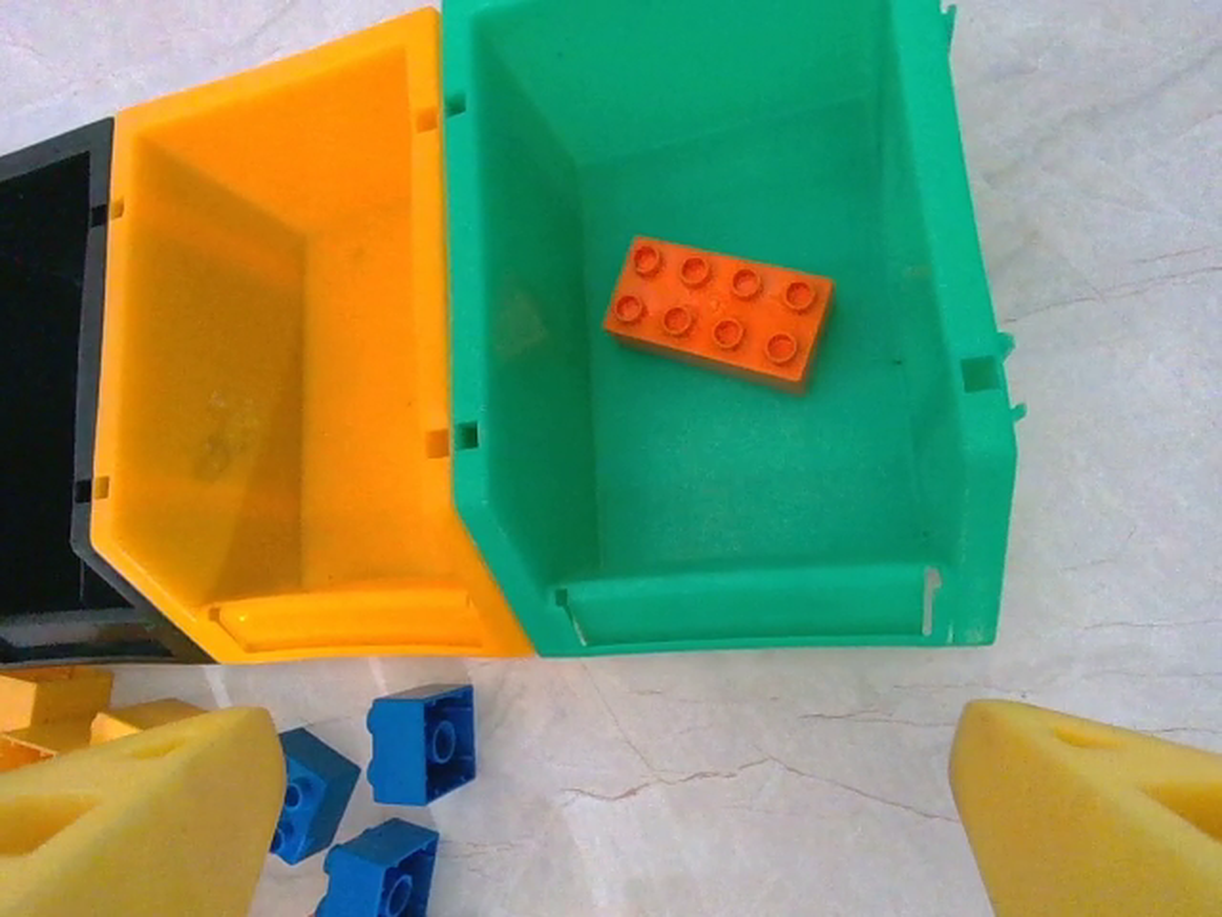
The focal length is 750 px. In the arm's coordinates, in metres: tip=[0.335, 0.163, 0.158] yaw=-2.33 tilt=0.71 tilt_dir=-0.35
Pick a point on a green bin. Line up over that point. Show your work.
Green bin: pixel (745, 608)
Where the gripper would land: (764, 657)
Error right in the image ≈ 0.001 m
Error up in the image ≈ 0.015 m
Image right, in the arm's axes = (cos(yaw), sin(yaw)) = (cos(-2.33), sin(-2.33)) = (-0.688, -0.725)
Image up, in the arm's axes = (-sin(yaw), cos(yaw)) = (0.725, -0.688)
Move = error right * image right + error up * image up = 0.001 * (-0.688, -0.725) + 0.015 * (0.725, -0.688) = (0.010, -0.011) m
Target = tip + move = (0.335, 0.163) + (0.010, -0.011) = (0.345, 0.152) m
Distance to move = sqrt(0.010^2 + (-0.011)^2) = 0.015 m
Lined up already (within 0.02 m)? 0.015 < 0.02, so yes
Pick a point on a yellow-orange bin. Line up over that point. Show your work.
Yellow-orange bin: pixel (249, 383)
Where the gripper would land: (764, 657)
Error right in the image ≈ -0.174 m
Error up in the image ≈ 0.095 m
Image right, in the arm's axes = (cos(yaw), sin(yaw)) = (cos(-2.33), sin(-2.33)) = (-0.688, -0.725)
Image up, in the arm's axes = (-sin(yaw), cos(yaw)) = (0.725, -0.688)
Move = error right * image right + error up * image up = -0.174 * (-0.688, -0.725) + 0.095 * (0.725, -0.688) = (0.189, 0.061) m
Target = tip + move = (0.335, 0.163) + (0.189, 0.061) = (0.524, 0.224) m
Distance to move = sqrt(0.189^2 + 0.061^2) = 0.199 m
Lined up already (within 0.02 m)? 0.199 >= 0.02, so no
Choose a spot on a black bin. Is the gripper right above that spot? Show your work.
Black bin: pixel (48, 383)
Where the gripper would land: (764, 657)
Error right in the image ≈ -0.296 m
Error up in the image ≈ 0.110 m
Image right, in the arm's axes = (cos(yaw), sin(yaw)) = (cos(-2.33), sin(-2.33)) = (-0.688, -0.725)
Image up, in the arm's axes = (-sin(yaw), cos(yaw)) = (0.725, -0.688)
Move = error right * image right + error up * image up = -0.296 * (-0.688, -0.725) + 0.110 * (0.725, -0.688) = (0.283, 0.139) m
Target = tip + move = (0.335, 0.163) + (0.283, 0.139) = (0.618, 0.302) m
Distance to move = sqrt(0.283^2 + 0.139^2) = 0.315 m
Lined up (within 0.02 m)? 0.315 >= 0.02, so no
